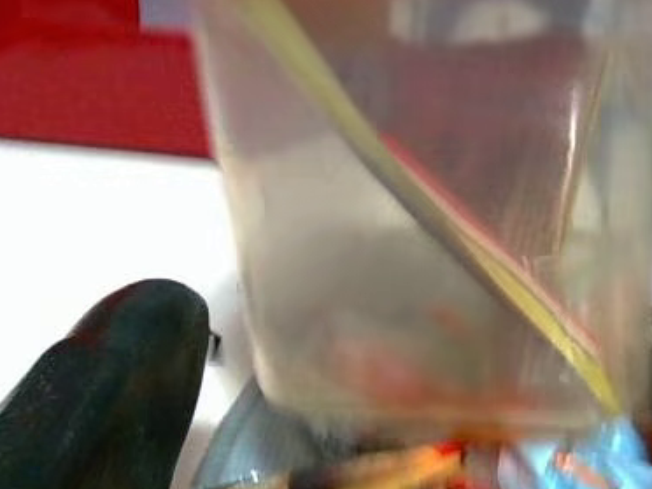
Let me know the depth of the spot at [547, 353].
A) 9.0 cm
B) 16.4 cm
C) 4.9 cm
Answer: A
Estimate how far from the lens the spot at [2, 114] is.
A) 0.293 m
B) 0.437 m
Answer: A
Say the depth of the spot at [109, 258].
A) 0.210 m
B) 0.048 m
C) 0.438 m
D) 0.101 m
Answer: A
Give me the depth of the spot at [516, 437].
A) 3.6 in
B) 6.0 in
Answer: A
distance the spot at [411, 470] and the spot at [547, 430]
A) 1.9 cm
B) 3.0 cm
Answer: A
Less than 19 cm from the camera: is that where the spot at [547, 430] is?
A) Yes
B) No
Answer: A
